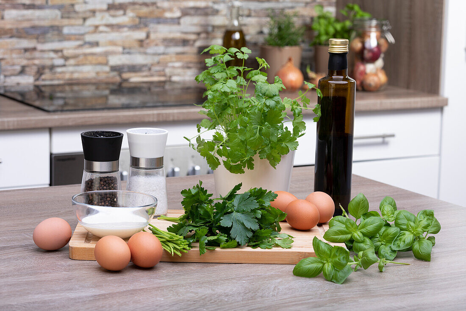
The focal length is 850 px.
Input: Tell me how long the white ceramic pot @ x=256, y=176 is, end to end.
Output: Approximately 0.4 feet
Input: i need the depth for the dark olive oil bottle @ x=335, y=128
Output: Approximately 4.4 feet
Input: What's your best estimate of how long the dark olive oil bottle @ x=335, y=128 is?
Output: Approximately 0.9 feet
Input: teleop here, will the flat-leaf parsley bunch @ x=246, y=113 fit between the pads at 2 feet open?
Output: Yes
Input: Measured side to side, is the dark olive oil bottle @ x=335, y=128 larger than 0.5 feet?
Output: No
Input: What's the end-to-end length of the glass bowl @ x=114, y=211?
Output: Approximately 0.4 feet
